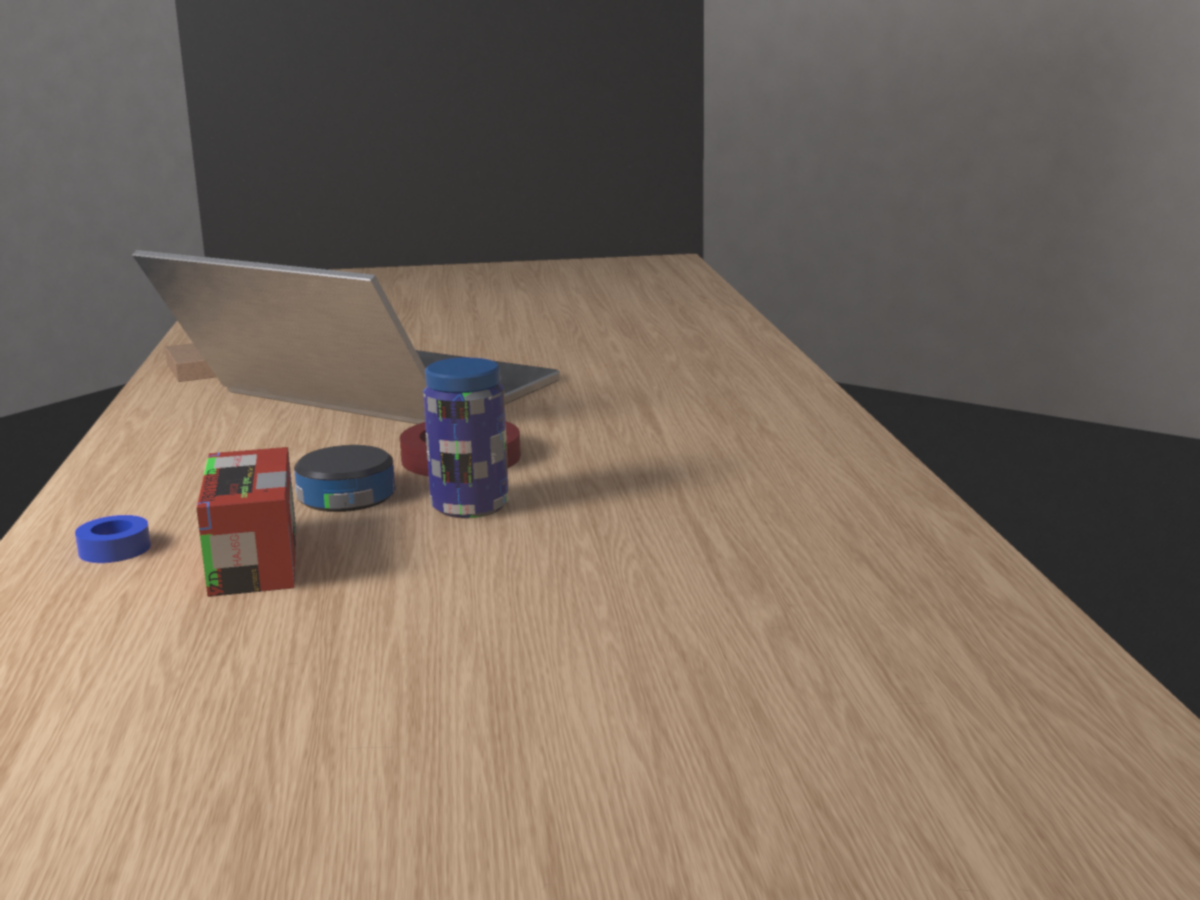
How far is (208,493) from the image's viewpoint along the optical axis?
0.981 meters

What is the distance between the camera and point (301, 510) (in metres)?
1.144

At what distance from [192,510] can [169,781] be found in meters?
0.439

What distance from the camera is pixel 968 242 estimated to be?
14.163ft

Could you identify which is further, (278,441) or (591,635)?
(278,441)

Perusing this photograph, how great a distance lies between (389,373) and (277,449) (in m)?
0.262

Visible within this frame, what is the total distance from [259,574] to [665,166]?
139.5cm

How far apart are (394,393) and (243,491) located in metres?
0.378

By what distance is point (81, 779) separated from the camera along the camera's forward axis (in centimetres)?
74.9

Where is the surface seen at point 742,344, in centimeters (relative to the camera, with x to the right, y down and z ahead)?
(17.7, -13.1, 166.0)

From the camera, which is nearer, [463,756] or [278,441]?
[463,756]

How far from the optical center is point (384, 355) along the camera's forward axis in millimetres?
1300

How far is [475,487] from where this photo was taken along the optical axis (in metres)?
1.104

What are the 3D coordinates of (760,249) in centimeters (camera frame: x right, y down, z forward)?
(57.2, -71.5, 477.7)

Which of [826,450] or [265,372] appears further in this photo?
[265,372]

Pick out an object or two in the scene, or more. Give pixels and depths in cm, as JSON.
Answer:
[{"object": "laptop", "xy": [306, 335], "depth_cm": 133.6}]

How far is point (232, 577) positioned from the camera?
97.7cm

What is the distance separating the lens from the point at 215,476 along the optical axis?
101.7 centimetres
